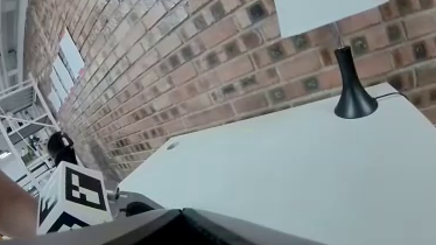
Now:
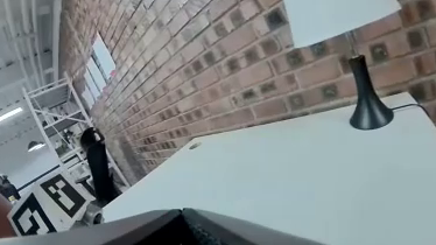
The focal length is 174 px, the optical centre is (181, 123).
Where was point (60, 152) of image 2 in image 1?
[26, 160]
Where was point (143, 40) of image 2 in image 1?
[115, 34]
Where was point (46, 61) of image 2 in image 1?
[9, 62]
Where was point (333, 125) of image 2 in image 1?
[320, 115]
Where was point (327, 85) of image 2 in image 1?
[308, 78]
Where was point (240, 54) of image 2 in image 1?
[220, 48]
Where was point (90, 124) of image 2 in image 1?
[57, 128]
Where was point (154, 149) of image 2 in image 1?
[127, 152]
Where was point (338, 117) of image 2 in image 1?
[323, 107]
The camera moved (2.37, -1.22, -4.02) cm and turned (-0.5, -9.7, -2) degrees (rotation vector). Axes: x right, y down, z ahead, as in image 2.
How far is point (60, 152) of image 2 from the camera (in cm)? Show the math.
Match in image 1: (26, 160)
Lens distortion: too large to triangulate
Depth by eye ≈ 198.1 cm
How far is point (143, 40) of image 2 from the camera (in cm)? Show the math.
Match in image 1: (115, 34)
Lens distortion: too large to triangulate
Depth by eye ≈ 79.8 cm
